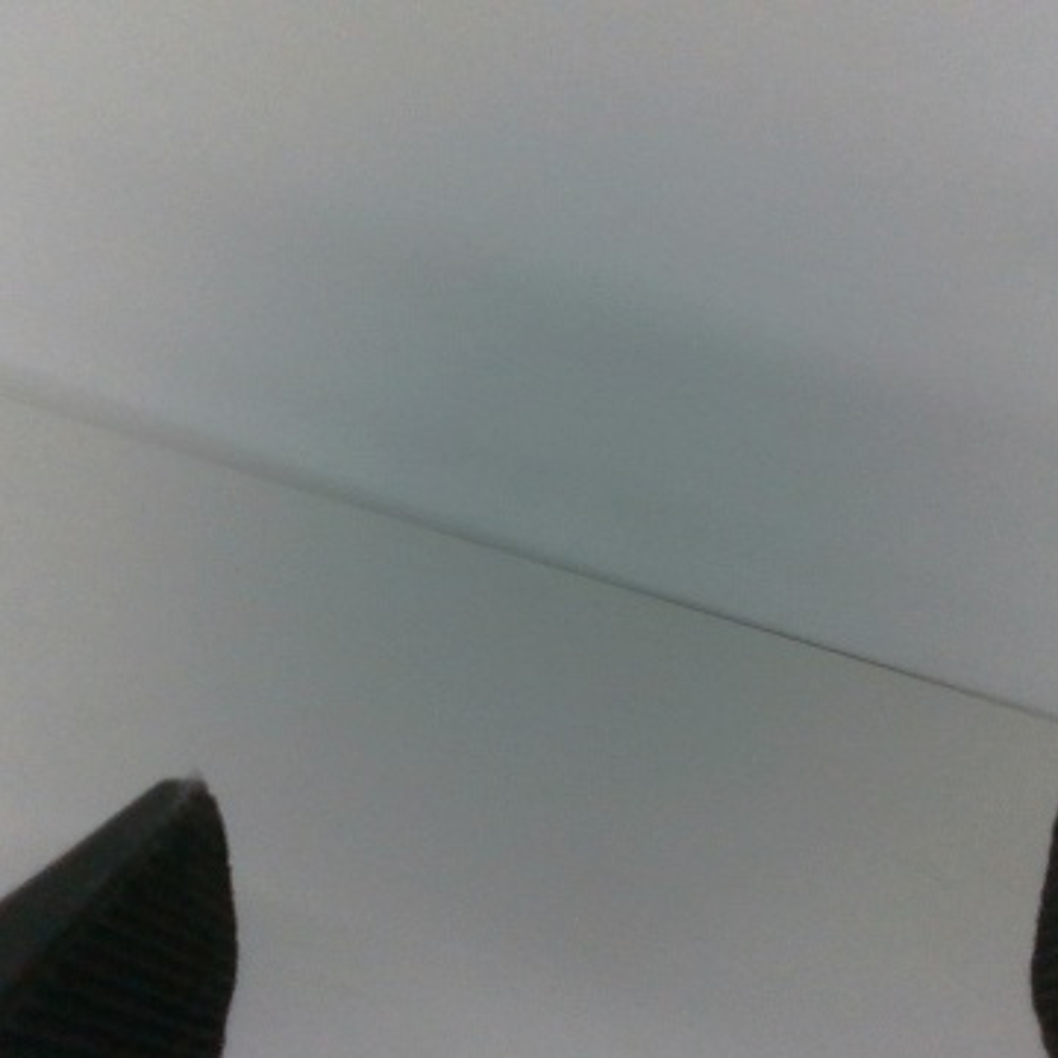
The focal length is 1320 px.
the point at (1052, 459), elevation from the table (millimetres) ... 158
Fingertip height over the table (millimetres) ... 397
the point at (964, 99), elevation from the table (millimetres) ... 288
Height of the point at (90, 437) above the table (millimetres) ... 0
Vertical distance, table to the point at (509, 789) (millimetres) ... 0
